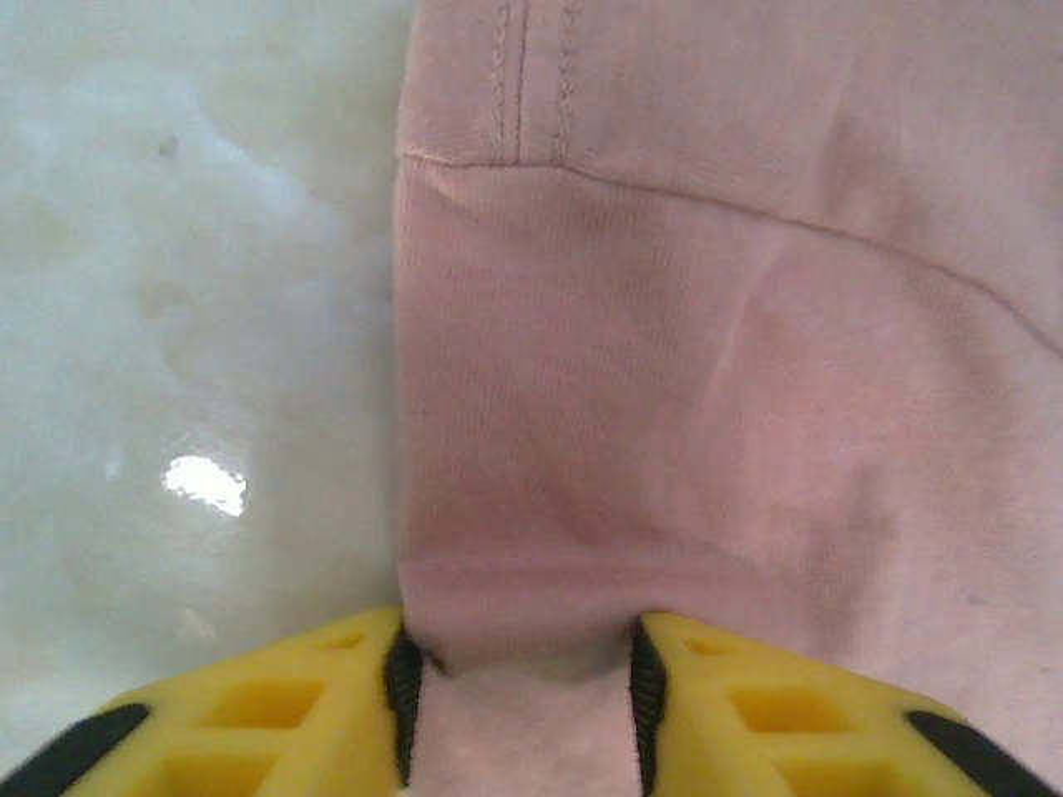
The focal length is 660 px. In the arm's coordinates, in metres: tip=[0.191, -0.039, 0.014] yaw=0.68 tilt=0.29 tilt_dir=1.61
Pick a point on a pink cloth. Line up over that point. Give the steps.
Pink cloth: at (728, 283)
Spot straight below the gripper: (526, 642)
Gap right in the image: about 0.029 m
Gap up in the image: about 0.050 m
Image right, in the arm's axes = (cos(yaw), sin(yaw)) = (cos(0.68), sin(0.68)) = (0.778, 0.629)
Image up, in the arm's axes = (-sin(yaw), cos(yaw)) = (-0.629, 0.778)
Move = gap right * image right + gap up * image up = 0.029 * (0.778, 0.629) + 0.050 * (-0.629, 0.778) = (-0.009, 0.057) m
Target = tip + move = (0.191, -0.039) + (-0.009, 0.057) = (0.182, 0.018) m
Length of the move = sqrt((-0.009)^2 + 0.057^2) = 0.058 m
Lined up before moving (within 0.02 m)? 0.058 >= 0.02, so no
